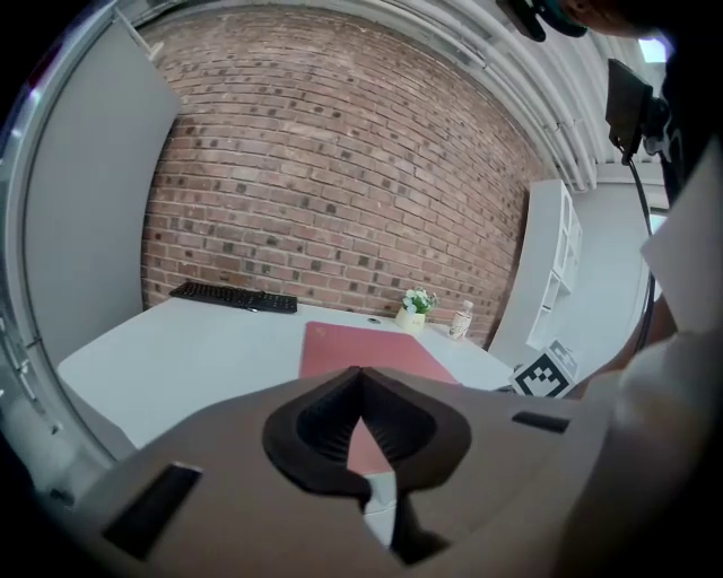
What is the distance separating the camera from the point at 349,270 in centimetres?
71.9

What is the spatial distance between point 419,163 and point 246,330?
952 mm

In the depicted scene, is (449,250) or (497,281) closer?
(449,250)

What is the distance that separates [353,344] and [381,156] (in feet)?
2.480

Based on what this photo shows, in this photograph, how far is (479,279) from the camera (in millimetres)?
958

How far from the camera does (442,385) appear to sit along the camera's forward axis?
7.6 cm

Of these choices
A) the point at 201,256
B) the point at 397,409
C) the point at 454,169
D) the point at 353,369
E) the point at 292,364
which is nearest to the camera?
the point at 397,409

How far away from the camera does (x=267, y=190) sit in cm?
55.1

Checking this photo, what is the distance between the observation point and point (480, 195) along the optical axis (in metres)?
0.816

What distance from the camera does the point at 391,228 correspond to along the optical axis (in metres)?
0.724

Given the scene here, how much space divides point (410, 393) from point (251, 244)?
71.3 cm

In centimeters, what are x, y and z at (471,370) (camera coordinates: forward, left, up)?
(45.2, -35.6, -27.1)

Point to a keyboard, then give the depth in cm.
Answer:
(234,297), 49.4 cm

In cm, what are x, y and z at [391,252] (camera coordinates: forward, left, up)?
(75.1, -14.2, 15.3)

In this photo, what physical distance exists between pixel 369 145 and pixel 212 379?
0.906 m

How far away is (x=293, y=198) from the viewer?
587 millimetres

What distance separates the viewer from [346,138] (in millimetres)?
571

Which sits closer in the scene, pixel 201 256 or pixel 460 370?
pixel 460 370
